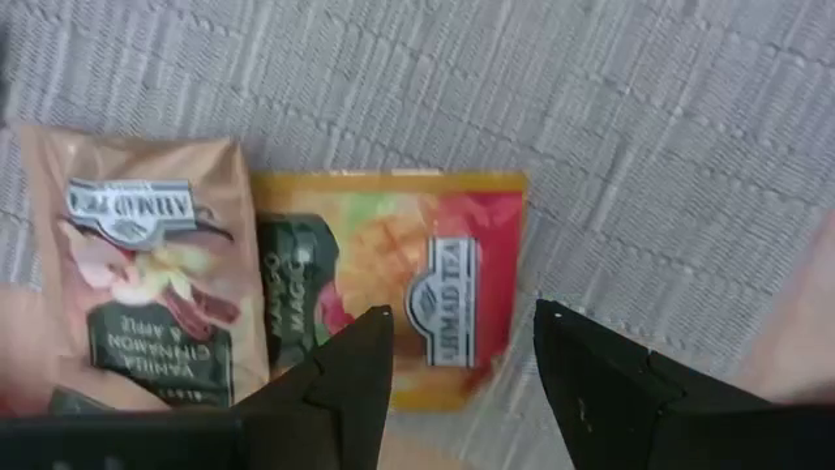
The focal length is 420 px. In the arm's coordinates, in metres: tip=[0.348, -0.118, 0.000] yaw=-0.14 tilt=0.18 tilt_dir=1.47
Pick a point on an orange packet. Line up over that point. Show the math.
Orange packet: pixel (418, 282)
Where the gripper would land: (459, 309)
Gap right in the picture ~ -0.011 m
Gap up in the picture ~ 0.008 m
Picture right, in the arm's axes = (cos(yaw), sin(yaw)) = (cos(-0.14), sin(-0.14)) = (0.990, -0.140)
Picture up, in the arm's axes = (-sin(yaw), cos(yaw)) = (0.140, 0.990)
Move = gap right * picture right + gap up * picture up = -0.011 * (0.990, -0.140) + 0.008 * (0.140, 0.990) = (-0.010, 0.009) m
Goal = tip + move = (0.348, -0.118) + (-0.010, 0.009) = (0.338, -0.109) m
Distance to move = sqrt((-0.010)**2 + 0.009**2) = 0.013 m
Lined up already (within 0.02 m)? 0.013 < 0.02, so yes
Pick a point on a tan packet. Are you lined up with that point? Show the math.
Tan packet: pixel (144, 273)
Where the gripper would land: (459, 309)
Gap right in the picture ~ -0.083 m
Gap up in the picture ~ 0.009 m
Picture right, in the arm's axes = (cos(yaw), sin(yaw)) = (cos(-0.14), sin(-0.14)) = (0.990, -0.140)
Picture up, in the arm's axes = (-sin(yaw), cos(yaw)) = (0.140, 0.990)
Move = gap right * picture right + gap up * picture up = -0.083 * (0.990, -0.140) + 0.009 * (0.140, 0.990) = (-0.081, 0.021) m
Goal = tip + move = (0.348, -0.118) + (-0.081, 0.021) = (0.267, -0.097) m
Distance to move = sqrt((-0.081)**2 + 0.021**2) = 0.084 m
Lined up (within 0.02 m)? 0.084 >= 0.02, so no
